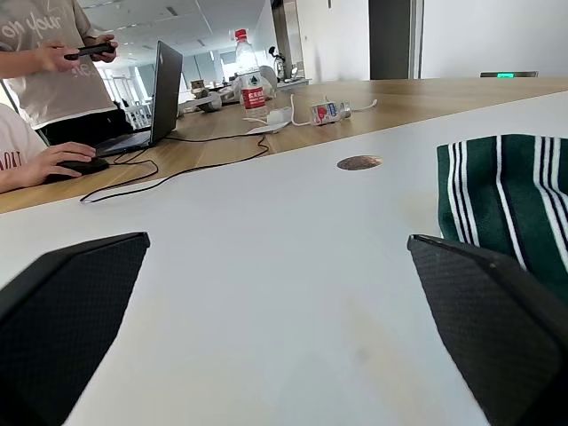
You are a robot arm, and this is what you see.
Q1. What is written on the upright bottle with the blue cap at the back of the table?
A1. The upright bottle's cap is red, not blue, and the writing on its label is too small to read clearly.

Q2. What's the distance from my viewpoint to pixel x=17, y=59, in millimetres?
A2. 759 mm

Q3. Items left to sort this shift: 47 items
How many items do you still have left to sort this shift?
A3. You have 47 items left to sort this shift.

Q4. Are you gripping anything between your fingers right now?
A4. No, your fingers are open with nothing gripped between them.

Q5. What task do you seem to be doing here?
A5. Probably picking up or folding a cloth

Q6. Using depth, how far is pixel x=510, y=177 from pixel x=404, y=214, in millimetres?
A6. 71 mm

Q7. Say the depth of the bottle at pixel x=250, y=85. (Unit: millimetres)
A7. 739 mm

Q8. How much is the distance from the bottle at pixel x=250, y=85 to pixel x=340, y=189, in millimetres?
A8. 613 mm

